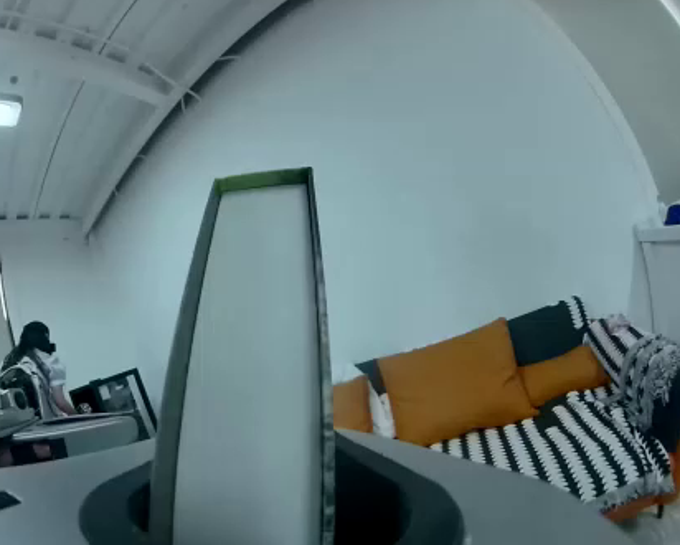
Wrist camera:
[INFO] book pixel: <251, 382>
